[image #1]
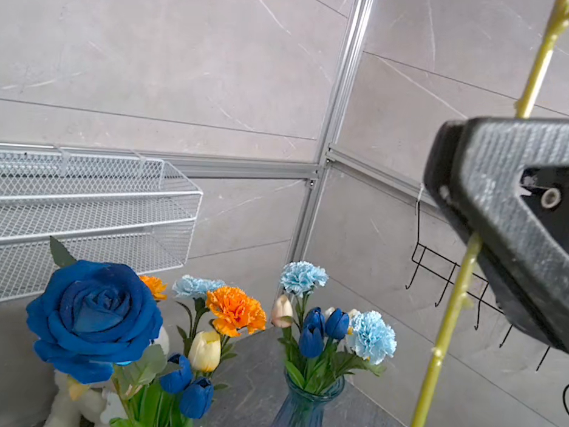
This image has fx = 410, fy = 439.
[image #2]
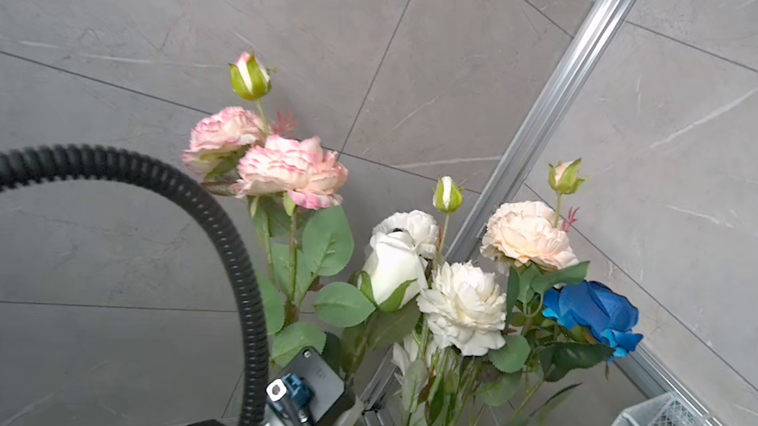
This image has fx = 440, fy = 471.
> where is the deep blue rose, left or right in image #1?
left
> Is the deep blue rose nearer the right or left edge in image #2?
right
